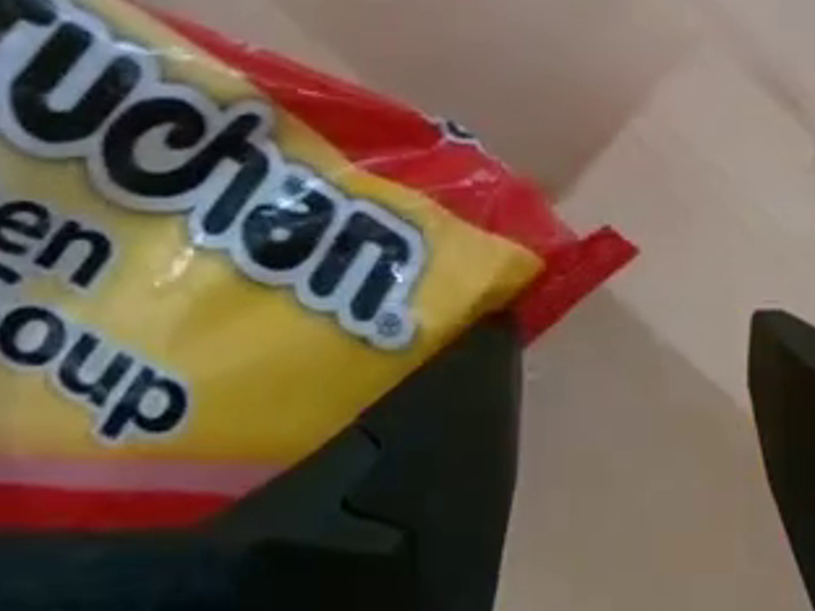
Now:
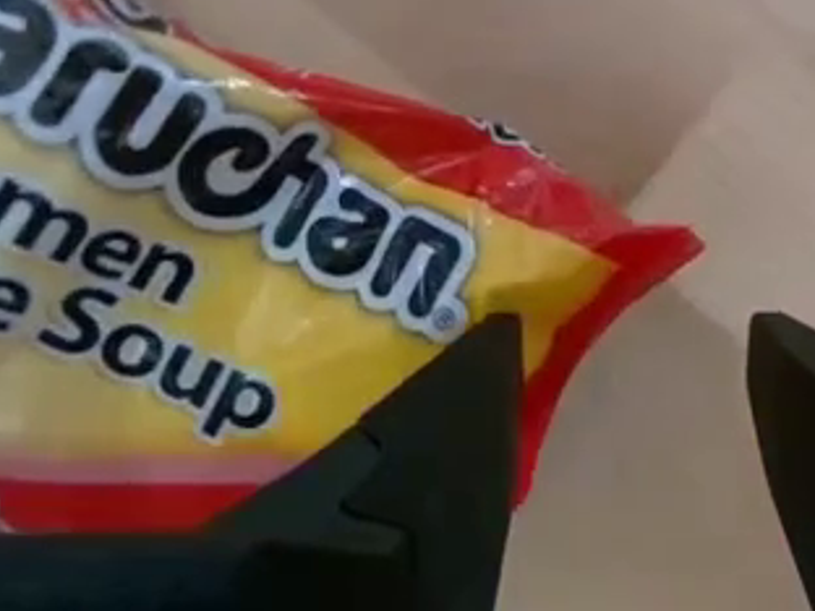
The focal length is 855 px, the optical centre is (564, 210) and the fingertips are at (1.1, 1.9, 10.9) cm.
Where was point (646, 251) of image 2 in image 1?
[588, 260]
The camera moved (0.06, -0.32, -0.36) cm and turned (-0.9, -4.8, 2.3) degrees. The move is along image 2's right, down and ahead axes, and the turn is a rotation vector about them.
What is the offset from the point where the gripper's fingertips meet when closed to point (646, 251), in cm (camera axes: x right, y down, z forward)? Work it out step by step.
In image 1: (588, 260)
Lens distortion: small, but the point shifts too little to triangulate reliably
Depth ≈ 11.6 cm
Right of the camera = (x − centre x) × depth / focal length = (646 − 564) × 11.6 / 855 = 1.1 cm
Down from the camera = (y − centre y) × depth / focal length = (251 − 210) × 11.6 / 855 = 0.6 cm
From the fingertips = (right, down, depth) − fingertips = (1.1, 0.6, 11.6) − (1.1, 1.9, 10.9) = (0.0, -1.3, 0.7) cm
If I closed now, would that point be between the fingertips? maybe
